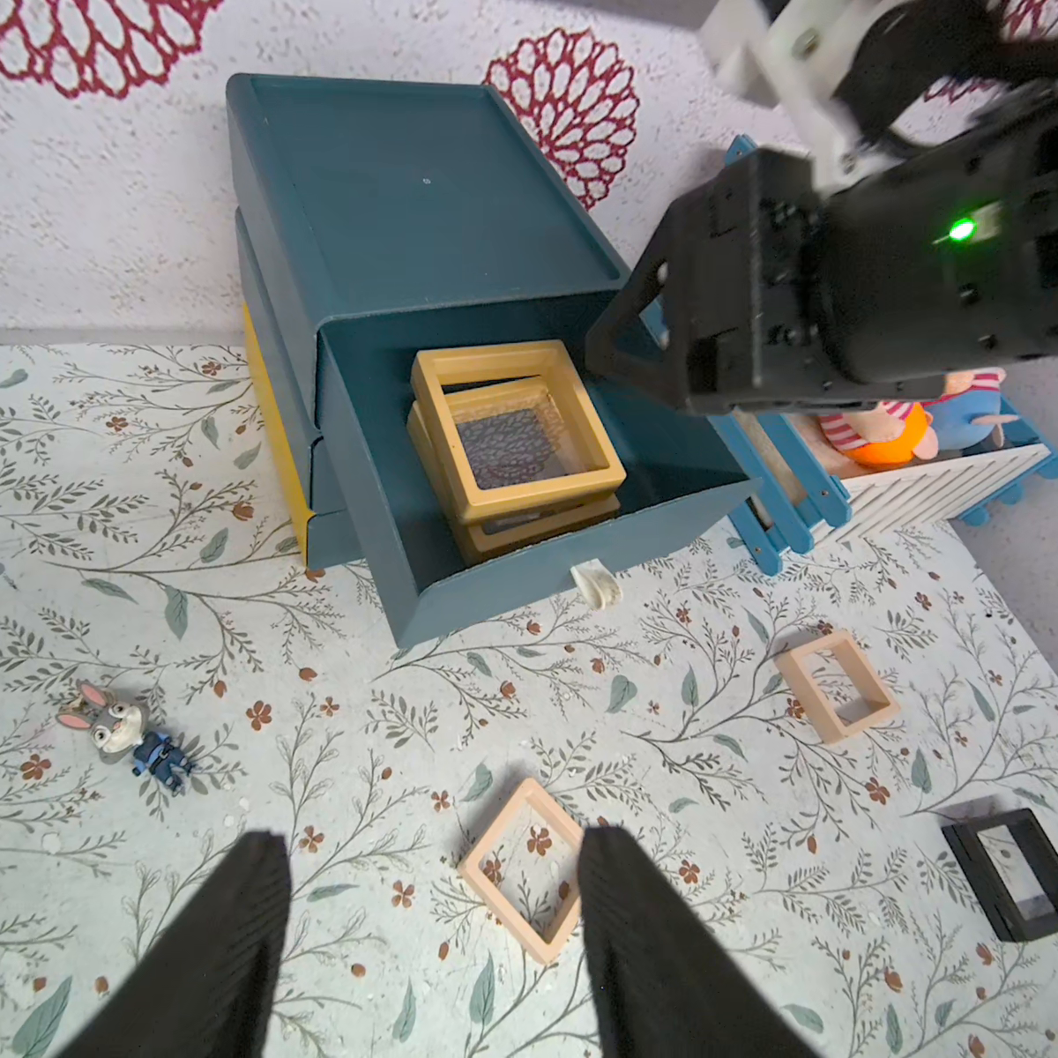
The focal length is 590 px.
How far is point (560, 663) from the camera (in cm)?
45.1
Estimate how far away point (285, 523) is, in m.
0.460
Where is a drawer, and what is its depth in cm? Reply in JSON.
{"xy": [487, 592], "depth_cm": 25.4}
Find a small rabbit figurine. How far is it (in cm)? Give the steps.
Position in the image: (99, 714)
Edge pixels: (73, 709), (194, 769)
Apparent span = sqrt((194 - 73)**2 + (769 - 709)**2) = 135 px
Actual span ~ 7.6 cm
Distance = focal length * actual span / apparent span = 590 * 7.6 / 135 = 33.2 cm
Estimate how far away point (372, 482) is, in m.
0.250
